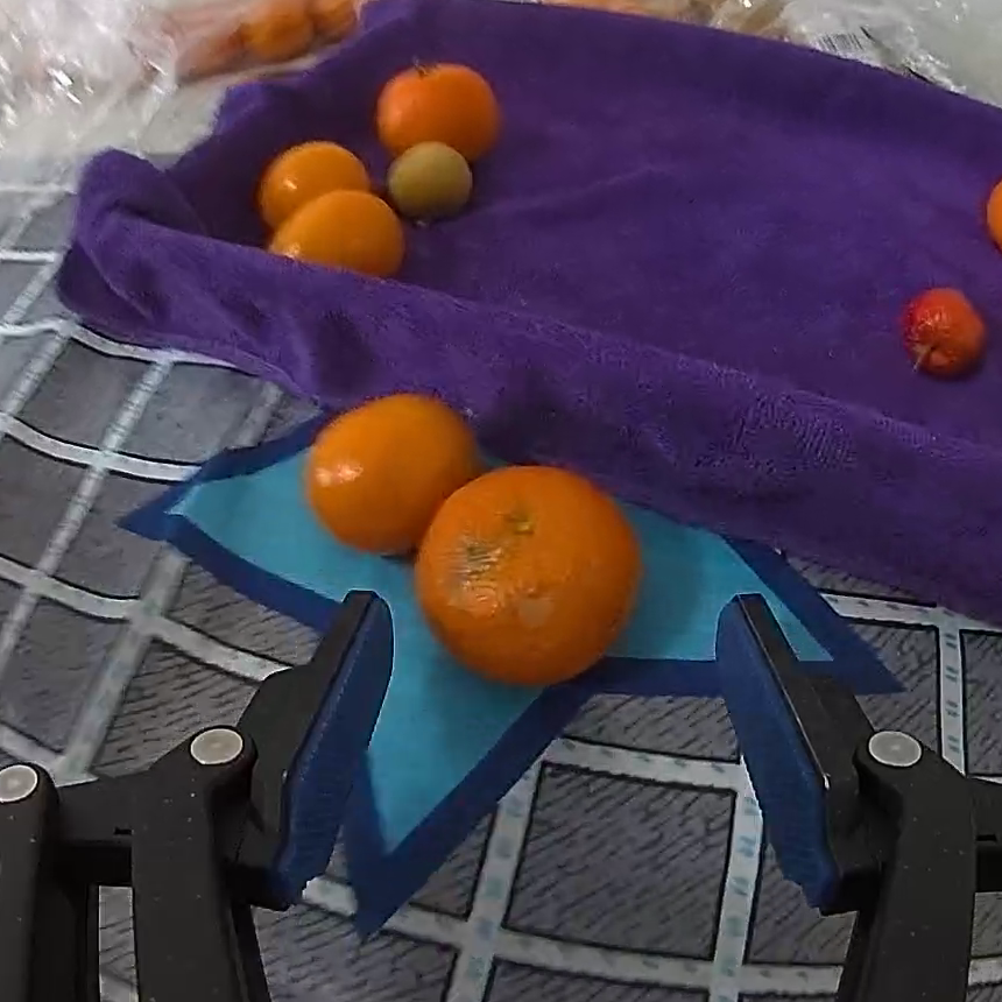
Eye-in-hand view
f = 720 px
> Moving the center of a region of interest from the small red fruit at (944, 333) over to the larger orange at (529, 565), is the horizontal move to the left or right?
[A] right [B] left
[B]
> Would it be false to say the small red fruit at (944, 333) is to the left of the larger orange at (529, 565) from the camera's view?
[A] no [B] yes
[B]
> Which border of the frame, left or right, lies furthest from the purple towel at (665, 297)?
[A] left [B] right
[A]
